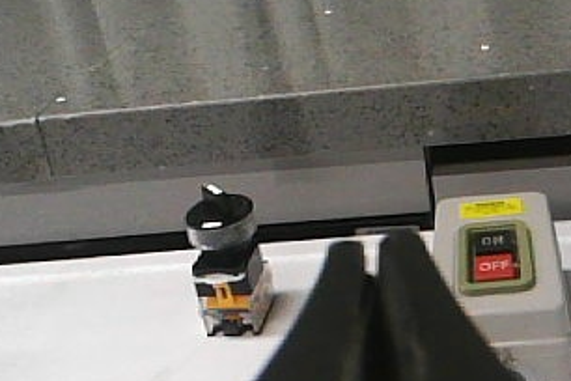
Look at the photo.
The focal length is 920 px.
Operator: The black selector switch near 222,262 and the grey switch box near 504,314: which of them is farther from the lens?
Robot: the black selector switch
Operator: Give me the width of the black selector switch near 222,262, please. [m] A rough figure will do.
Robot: 0.04 m
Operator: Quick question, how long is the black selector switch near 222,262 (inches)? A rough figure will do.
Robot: 3 in
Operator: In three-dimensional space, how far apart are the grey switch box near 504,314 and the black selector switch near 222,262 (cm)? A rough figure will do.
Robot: 15 cm
